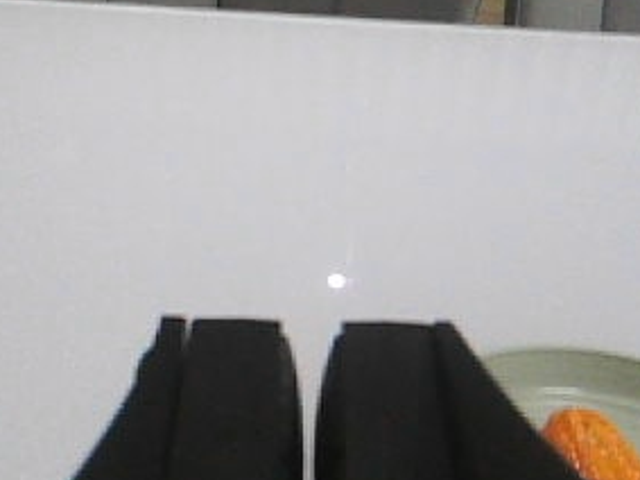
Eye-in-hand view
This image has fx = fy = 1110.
From the camera's viewpoint, the closer of point <444, 472> and point <369, 170> is point <444, 472>.
Point <177, 66> appears at a camera distance of 786mm.
Measured point to point, point <177, 66> and point <444, 472> are 718mm apart.
Between point <372, 467> and point <620, 30>, the one that comes first in depth is point <372, 467>.
